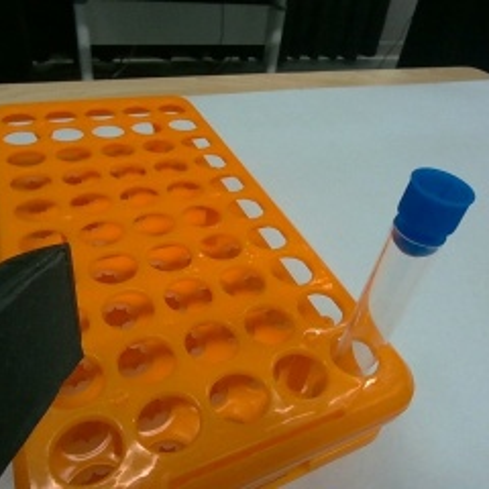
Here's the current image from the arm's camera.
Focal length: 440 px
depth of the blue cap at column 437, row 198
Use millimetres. Its depth is about 106 millimetres.
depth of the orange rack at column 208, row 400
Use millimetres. Its depth is about 135 millimetres.
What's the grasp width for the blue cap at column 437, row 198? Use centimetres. Close to 1.5 centimetres.
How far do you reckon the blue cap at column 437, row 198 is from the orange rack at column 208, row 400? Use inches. approx 3.4 inches
